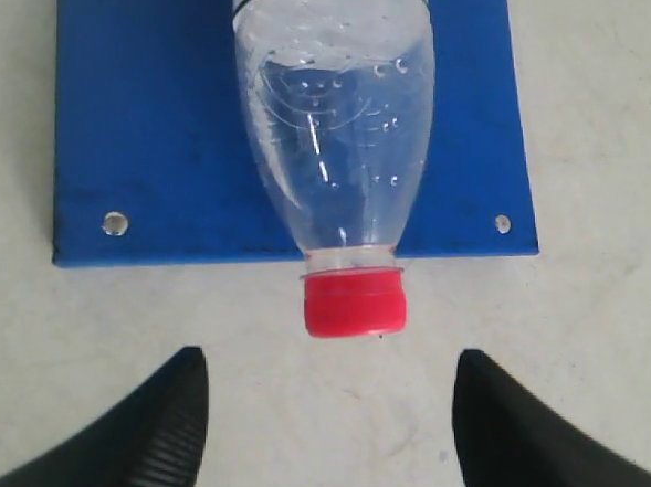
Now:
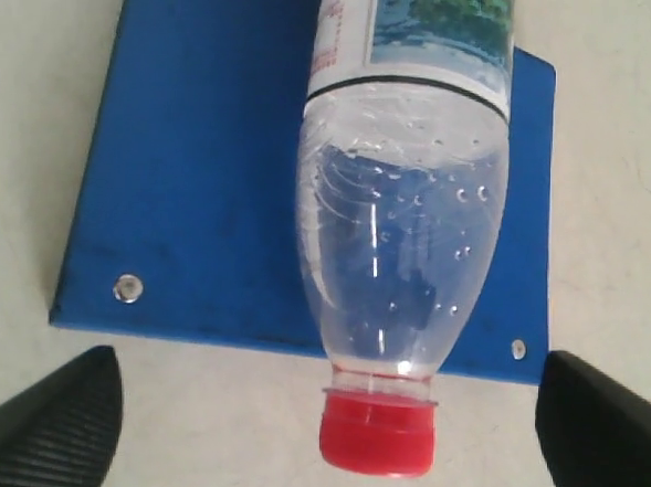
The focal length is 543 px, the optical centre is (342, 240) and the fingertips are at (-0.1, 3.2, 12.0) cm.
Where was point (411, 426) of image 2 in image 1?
[379, 289]
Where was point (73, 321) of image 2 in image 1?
[73, 259]
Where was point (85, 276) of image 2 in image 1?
[75, 219]
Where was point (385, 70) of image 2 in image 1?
out of view
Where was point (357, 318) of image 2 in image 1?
[316, 207]
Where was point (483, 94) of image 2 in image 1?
out of view
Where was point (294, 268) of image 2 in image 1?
[257, 180]
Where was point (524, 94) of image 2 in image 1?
out of view
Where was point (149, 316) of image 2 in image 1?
[140, 245]
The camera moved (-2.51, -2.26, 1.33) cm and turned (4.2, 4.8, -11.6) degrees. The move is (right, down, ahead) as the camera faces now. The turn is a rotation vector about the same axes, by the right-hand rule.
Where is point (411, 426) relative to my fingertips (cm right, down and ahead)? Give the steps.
In image 1: (379, 289)
Lens distortion: small
With the camera's turn undone = (379, 289) rotated by (-4.2, -4.8, 11.6) degrees = (319, 331)
Disparity in y = 331 - 426 = -95 px
Pixels from centre = 331 - 240 = 91 px
Depth = (focal length * move down - pixels from centre * move ahead) / disparity = (543 * (-2.26) - 91 * 1.33) / (-95) = (-1227.18 - 121.03) / (-95) = -1348.21 / (-95) = 14.2 cm
Right of the camera = (x - centre x) * depth / focal length = (411 - 342) * 14.2 / 543 = 1.8 cm
Down from the camera = (y - centre y) * depth / focal length = (426 - 240) * 14.2 / 543 = 4.9 cm
From the fingertips = (right, down, depth) - fingertips = (1.8, 4.9, 14.2) - (-0.1, 3.2, 12.0) = (1.9, 1.7, 2.2) cm
Between the fingers? no
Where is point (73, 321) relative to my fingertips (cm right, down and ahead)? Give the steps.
In image 1: (73, 259)
Lens distortion: small
With the camera's turn undone = (73, 259) rotated by (-4.2, -4.8, 11.6) degrees = (11, 239)
Disparity in y = 239 - 321 = -82 px
Pixels from centre = 239 - 240 = -1 px
Depth = (focal length * move down - pixels from centre * move ahead) / disparity = (543 * (-2.26) - (-1) * 1.33) / (-82) = (-1227.18 - (-1.33)) / (-82) = -1225.85 / (-82) = 14.9 cm
Right of the camera = (x - centre x) * depth / focal length = (73 - 342) * 14.9 / 543 = -7.4 cm
Down from the camera = (y - centre y) * depth / focal length = (321 - 240) * 14.9 / 543 = 2.2 cm
From the fingertips = (right, down, depth) - fingertips = (-7.4, 2.2, 14.9) - (-0.1, 3.2, 12.0) = (-7.3, -1.0, 2.9) cm
Between the fingers? no
